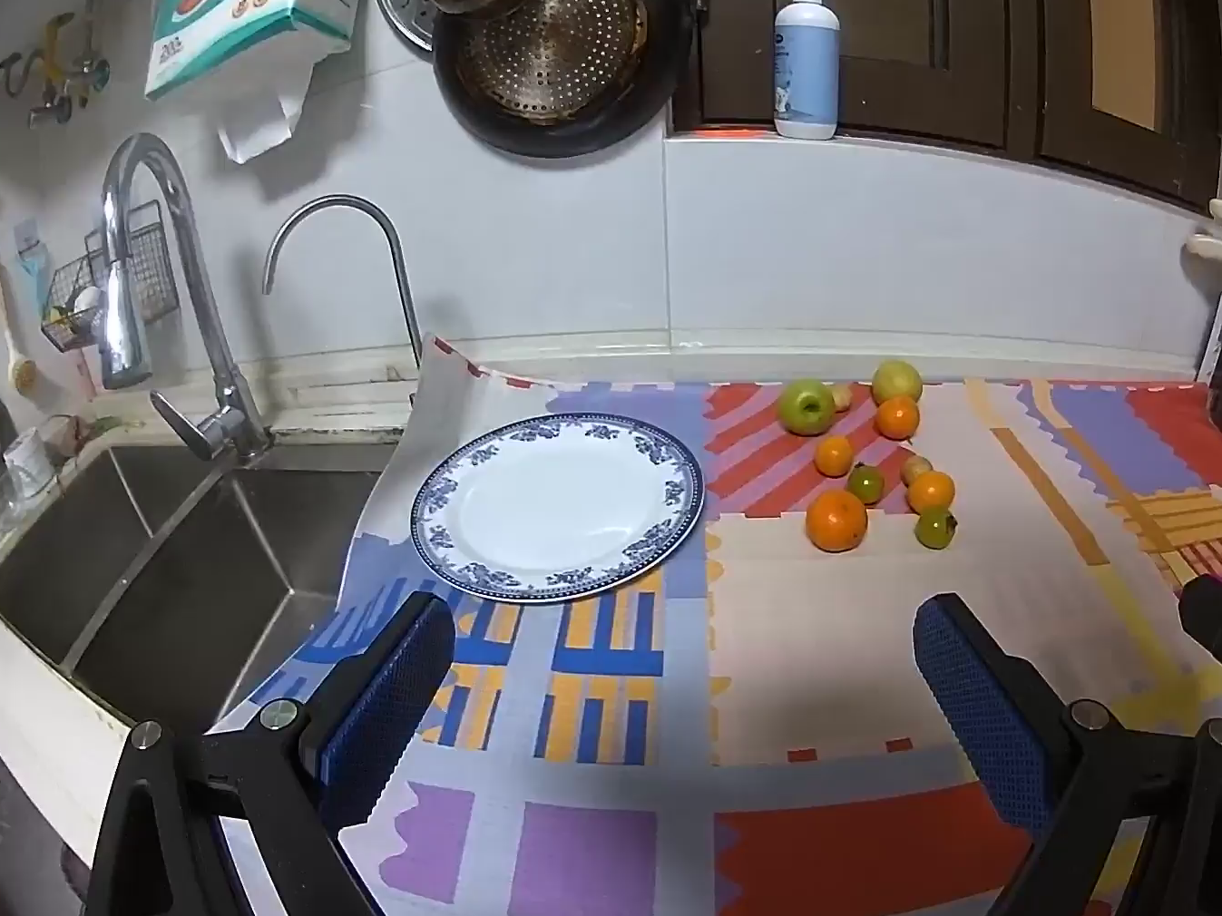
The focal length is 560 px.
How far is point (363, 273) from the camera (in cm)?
50.1
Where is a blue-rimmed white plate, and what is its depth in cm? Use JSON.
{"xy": [552, 508], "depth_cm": 40.1}
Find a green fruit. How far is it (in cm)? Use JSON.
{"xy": [804, 405], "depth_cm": 46.2}
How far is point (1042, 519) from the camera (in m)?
0.370
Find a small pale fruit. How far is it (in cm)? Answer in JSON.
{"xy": [894, 376], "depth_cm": 49.3}
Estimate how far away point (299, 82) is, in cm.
33.9
